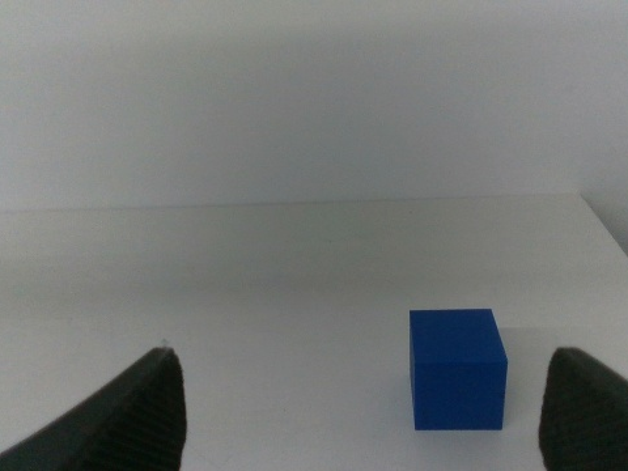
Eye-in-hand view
How much extra depth does the spot at pixel <39, 302> have over the blue cube at <457, 368>? Tell me briefly.
18cm more distance.
Find the depth of the spot at pixel <213, 312>. Answer in a sentence.
The spot at pixel <213, 312> sits about 47cm away.
Is the spot at pixel <386, 71> nearer the camera than the spot at pixel <145, 346>, or is it the reverse? Tell me briefly.
The spot at pixel <145, 346>.
